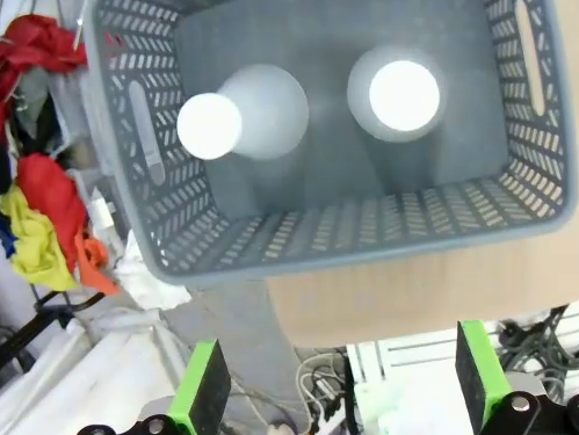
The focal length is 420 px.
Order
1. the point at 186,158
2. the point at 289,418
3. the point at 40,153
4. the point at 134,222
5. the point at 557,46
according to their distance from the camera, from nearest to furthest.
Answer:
the point at 557,46
the point at 134,222
the point at 186,158
the point at 40,153
the point at 289,418

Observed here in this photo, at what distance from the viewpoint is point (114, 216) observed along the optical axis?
1.448 metres

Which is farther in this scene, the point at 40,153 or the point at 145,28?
the point at 40,153

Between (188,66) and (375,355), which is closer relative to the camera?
(188,66)

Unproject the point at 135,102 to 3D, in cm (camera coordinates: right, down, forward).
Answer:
(-12.0, -8.9, 30.4)

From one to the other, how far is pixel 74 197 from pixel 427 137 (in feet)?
4.132

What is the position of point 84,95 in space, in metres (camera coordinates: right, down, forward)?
(-0.751, -0.445, 1.374)

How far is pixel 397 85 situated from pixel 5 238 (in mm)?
1568

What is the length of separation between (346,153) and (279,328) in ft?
3.926

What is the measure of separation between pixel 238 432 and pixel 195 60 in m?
1.706

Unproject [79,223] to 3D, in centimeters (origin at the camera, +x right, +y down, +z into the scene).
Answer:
(-69.8, 1.7, 128.7)

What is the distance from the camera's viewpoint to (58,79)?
1.288m

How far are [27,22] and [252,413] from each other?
69.00 inches

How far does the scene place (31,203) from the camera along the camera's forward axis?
1.279 metres

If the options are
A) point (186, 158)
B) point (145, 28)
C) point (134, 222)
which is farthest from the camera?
point (186, 158)

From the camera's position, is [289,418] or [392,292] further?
[289,418]

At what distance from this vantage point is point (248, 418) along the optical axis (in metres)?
1.640

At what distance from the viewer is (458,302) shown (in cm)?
39.6

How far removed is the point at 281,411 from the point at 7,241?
1.257 metres

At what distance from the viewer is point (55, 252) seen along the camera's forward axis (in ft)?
4.164

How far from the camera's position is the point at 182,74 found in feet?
1.235

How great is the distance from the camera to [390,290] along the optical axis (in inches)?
16.11

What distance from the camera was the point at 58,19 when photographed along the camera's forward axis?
4.348 ft
